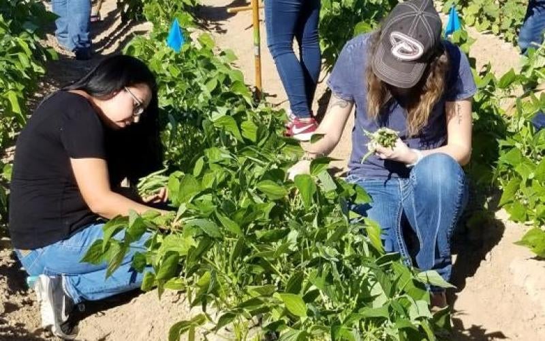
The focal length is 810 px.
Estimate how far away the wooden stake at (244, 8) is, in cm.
517.6
